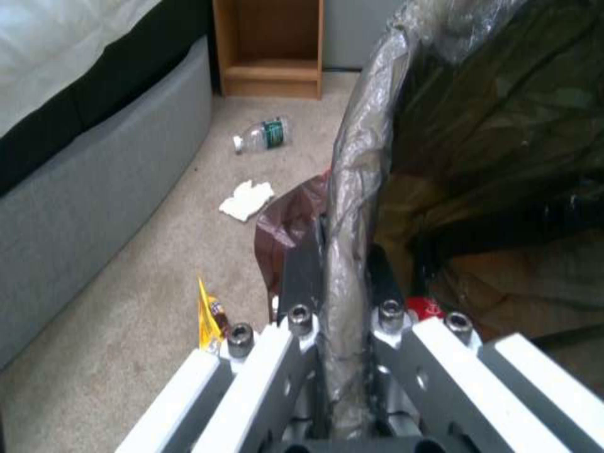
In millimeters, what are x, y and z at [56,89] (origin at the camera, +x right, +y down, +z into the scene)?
(-364, -155, 452)

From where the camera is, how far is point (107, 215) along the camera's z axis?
1.921ft

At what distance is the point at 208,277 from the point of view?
60.0cm

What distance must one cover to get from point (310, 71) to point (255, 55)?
285 millimetres

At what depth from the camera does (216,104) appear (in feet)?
3.656

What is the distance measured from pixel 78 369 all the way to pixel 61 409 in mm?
47

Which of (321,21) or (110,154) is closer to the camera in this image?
(110,154)

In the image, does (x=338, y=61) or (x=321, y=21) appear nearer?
(x=321, y=21)

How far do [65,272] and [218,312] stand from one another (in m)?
0.269

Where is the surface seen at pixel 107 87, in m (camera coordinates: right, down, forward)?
(-0.367, -0.200, 0.576)

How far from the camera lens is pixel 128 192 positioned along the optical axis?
0.626 metres

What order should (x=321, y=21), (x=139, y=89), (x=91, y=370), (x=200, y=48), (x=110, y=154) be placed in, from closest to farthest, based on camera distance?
(x=91, y=370) → (x=110, y=154) → (x=139, y=89) → (x=200, y=48) → (x=321, y=21)

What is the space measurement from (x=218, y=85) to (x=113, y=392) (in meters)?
0.935

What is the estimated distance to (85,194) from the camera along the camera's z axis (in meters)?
0.534

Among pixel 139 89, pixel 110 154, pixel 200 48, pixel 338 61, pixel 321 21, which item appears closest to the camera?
pixel 110 154

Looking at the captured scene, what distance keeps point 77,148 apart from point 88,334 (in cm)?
23.7

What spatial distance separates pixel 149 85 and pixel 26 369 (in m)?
0.476

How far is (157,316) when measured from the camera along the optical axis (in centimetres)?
54.1

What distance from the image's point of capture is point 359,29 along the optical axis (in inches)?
51.96

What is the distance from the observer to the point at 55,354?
0.486 metres

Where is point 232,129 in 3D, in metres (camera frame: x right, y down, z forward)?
(-0.224, -0.240, 0.999)

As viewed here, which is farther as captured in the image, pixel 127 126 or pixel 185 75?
pixel 185 75

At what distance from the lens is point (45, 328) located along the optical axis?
0.511 meters
